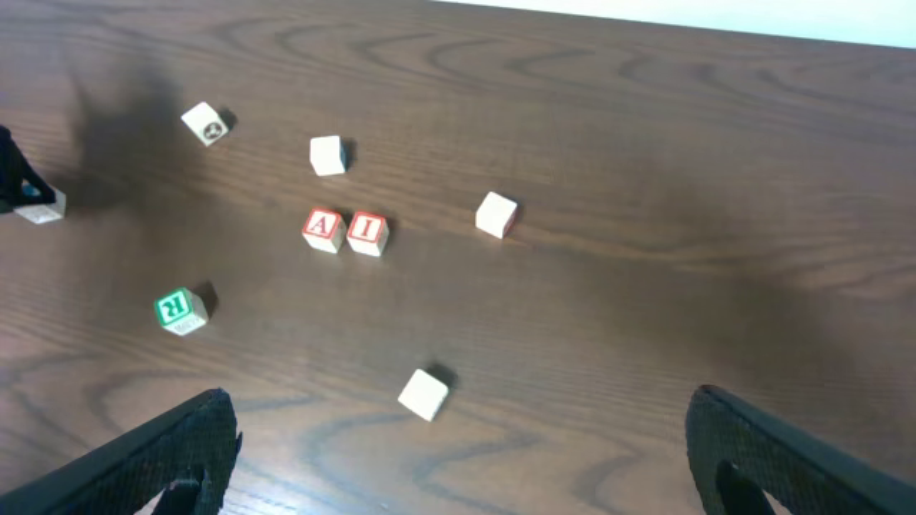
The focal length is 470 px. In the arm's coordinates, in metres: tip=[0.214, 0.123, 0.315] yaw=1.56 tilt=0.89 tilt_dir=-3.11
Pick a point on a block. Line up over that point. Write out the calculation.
Block: pixel (424, 394)
Where the gripper would land: (472, 471)
Offset right in the image ~ -0.039 m
Offset up in the image ~ 0.058 m
Image right, in the arm's axes = (cos(yaw), sin(yaw)) = (cos(1.56), sin(1.56)) = (0.011, 1.000)
Image up, in the arm's axes = (-sin(yaw), cos(yaw)) = (-1.000, 0.011)
Move = offset right * image right + offset up * image up = -0.039 * (0.011, 1.000) + 0.058 * (-1.000, 0.011) = (-0.058, -0.038) m
Target = tip + move = (0.214, 0.123) + (-0.058, -0.038) = (0.156, 0.085) m
Distance to move = sqrt((-0.058)**2 + (-0.038)**2) = 0.069 m
Lined up before the move (within 0.02 m)? 0.069 >= 0.02, so no
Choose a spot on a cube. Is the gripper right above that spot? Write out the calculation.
Cube: pixel (182, 316)
Where the gripper would land: (472, 471)
Offset right in the image ~ -0.261 m
Offset up in the image ~ 0.124 m
Image right, in the arm's axes = (cos(yaw), sin(yaw)) = (cos(1.56), sin(1.56)) = (0.011, 1.000)
Image up, in the arm's axes = (-sin(yaw), cos(yaw)) = (-1.000, 0.011)
Move = offset right * image right + offset up * image up = -0.261 * (0.011, 1.000) + 0.124 * (-1.000, 0.011) = (-0.127, -0.260) m
Target = tip + move = (0.214, 0.123) + (-0.127, -0.260) = (0.087, -0.137) m
Distance to move = sqrt((-0.127)**2 + (-0.260)**2) = 0.289 m
Lined up (within 0.02 m)? 0.289 >= 0.02, so no
